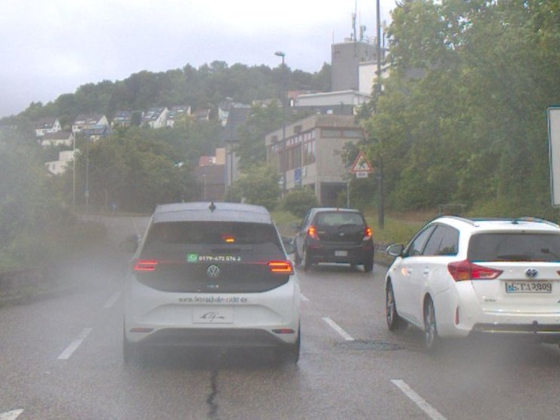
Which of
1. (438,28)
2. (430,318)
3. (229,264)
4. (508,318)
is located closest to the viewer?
(229,264)

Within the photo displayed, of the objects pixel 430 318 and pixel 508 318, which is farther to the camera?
pixel 430 318

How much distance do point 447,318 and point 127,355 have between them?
3.44 metres

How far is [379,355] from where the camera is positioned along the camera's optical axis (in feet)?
42.6

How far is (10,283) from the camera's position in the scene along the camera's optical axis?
18.8 metres

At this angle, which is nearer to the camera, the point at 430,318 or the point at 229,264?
the point at 229,264

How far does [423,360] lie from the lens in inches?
491

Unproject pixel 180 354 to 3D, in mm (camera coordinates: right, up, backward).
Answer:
(-925, -1276, -11226)

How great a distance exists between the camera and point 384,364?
1212cm

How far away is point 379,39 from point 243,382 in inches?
1313

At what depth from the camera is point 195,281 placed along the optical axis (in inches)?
442

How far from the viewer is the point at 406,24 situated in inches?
1460

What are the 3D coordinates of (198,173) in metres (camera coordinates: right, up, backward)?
(-0.76, 0.32, -11.18)

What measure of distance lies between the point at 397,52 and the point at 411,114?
3.39 m

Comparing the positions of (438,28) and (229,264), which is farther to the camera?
(438,28)

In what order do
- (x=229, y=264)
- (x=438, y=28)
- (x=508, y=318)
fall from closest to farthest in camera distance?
(x=229, y=264) < (x=508, y=318) < (x=438, y=28)

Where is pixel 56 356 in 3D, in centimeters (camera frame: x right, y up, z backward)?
(-223, -140, -1208)

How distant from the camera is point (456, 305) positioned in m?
12.4

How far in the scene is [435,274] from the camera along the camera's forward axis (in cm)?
1341

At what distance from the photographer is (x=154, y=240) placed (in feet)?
37.0

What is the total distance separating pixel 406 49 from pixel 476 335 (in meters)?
26.0

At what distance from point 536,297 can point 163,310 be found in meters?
3.77

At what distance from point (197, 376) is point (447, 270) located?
3207 mm
